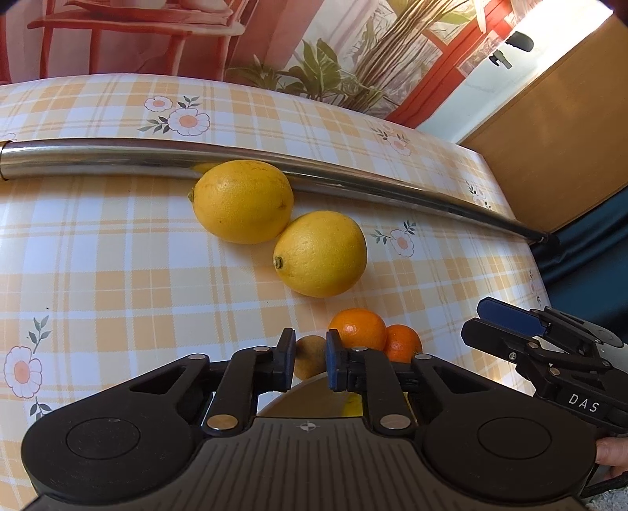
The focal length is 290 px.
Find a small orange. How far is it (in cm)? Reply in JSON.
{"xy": [360, 327], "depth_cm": 18.1}
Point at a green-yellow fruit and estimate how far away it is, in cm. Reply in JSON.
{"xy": [319, 258], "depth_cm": 16.7}
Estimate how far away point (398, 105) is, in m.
0.610
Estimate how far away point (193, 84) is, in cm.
24.7
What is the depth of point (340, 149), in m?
0.295
